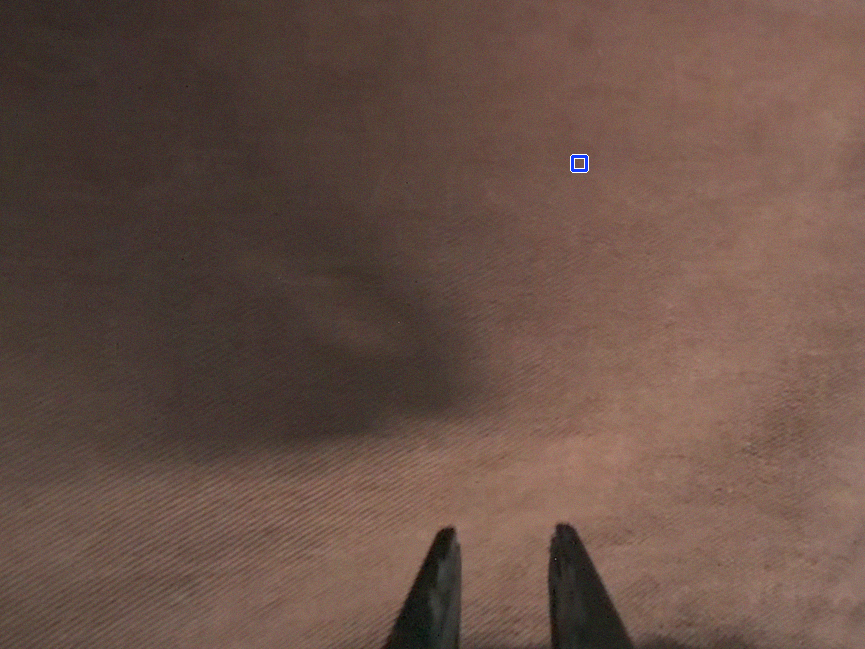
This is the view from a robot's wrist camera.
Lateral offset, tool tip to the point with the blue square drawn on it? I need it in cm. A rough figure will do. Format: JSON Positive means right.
{"right_cm": 2}
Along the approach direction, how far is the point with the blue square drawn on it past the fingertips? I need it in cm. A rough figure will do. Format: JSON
{"answer_cm": 6}
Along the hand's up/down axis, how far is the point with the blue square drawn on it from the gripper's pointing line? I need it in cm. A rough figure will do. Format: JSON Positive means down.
{"down_cm": -5}
